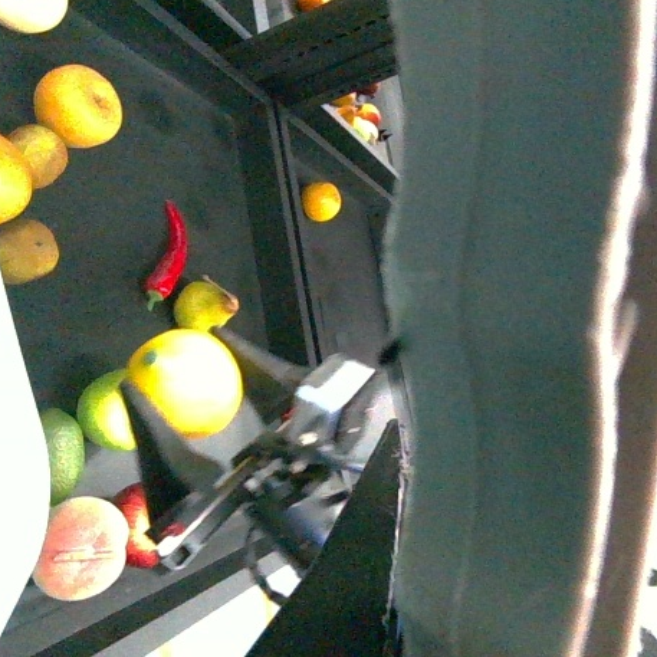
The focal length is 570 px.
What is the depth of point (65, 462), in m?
0.472
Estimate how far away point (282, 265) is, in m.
0.877
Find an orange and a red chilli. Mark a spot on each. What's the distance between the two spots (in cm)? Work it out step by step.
Orange: pixel (319, 196), depth ≈ 109.0 cm
Red chilli: pixel (163, 279), depth ≈ 65.7 cm
Gap across the image ≈ 23.6 cm
Depth gap = 109.0 - 65.7 = 43.3 cm
Total distance = sqrt(gap across the image^2 + depth gap^2) = sqrt(23.6^2 + 43.3^2) = 49.3 cm
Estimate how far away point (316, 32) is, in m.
0.877
